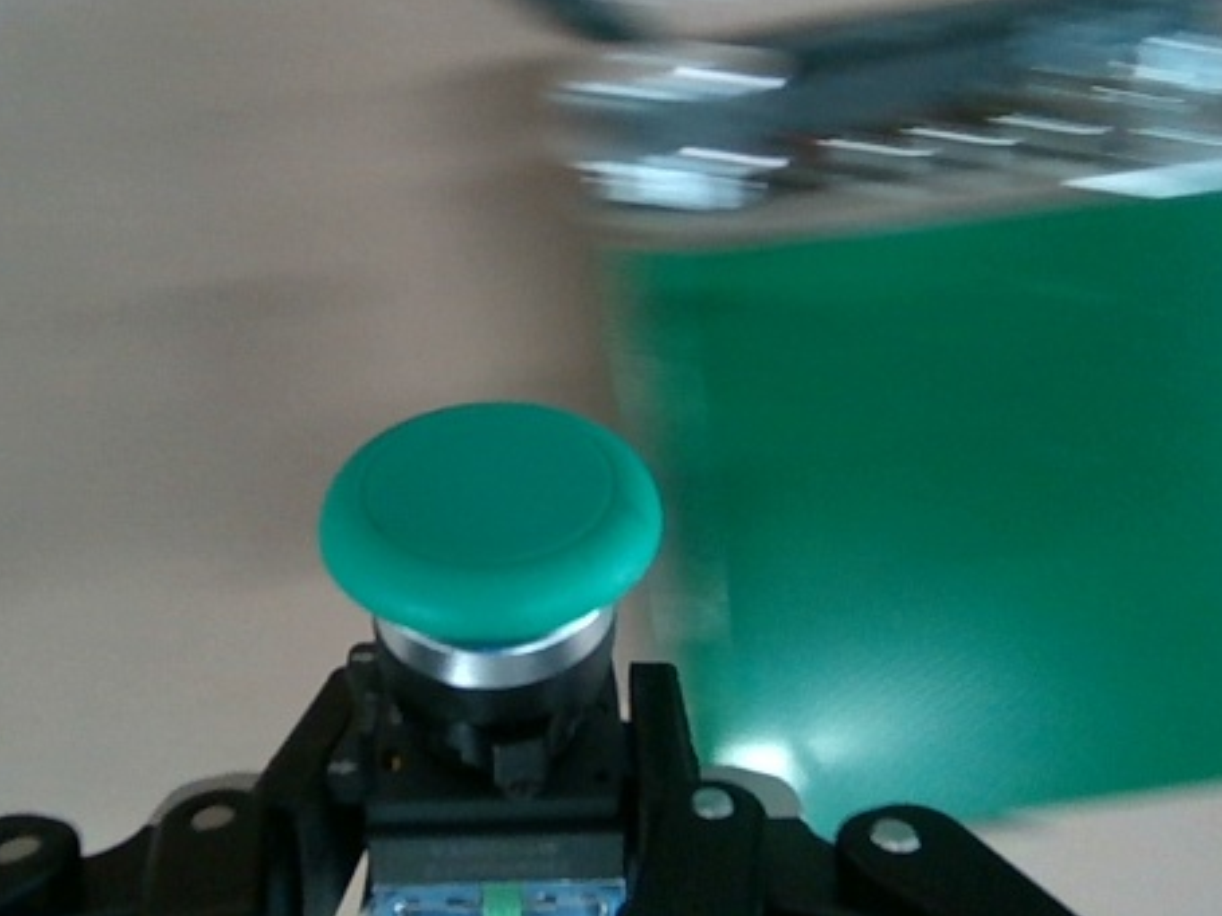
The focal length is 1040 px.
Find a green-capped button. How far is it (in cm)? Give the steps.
Location: (490, 519)
Edge pixels: (320, 523), (659, 523)
Size in the image = 659 - 320 = 339 px
Real size: about 4.0 cm
Distance from the camera = focal length * real size / size in the image = 1040 * 4.0 / 339 = 12.3 cm
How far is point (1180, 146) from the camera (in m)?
0.174
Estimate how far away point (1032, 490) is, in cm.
19.5
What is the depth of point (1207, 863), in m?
0.362
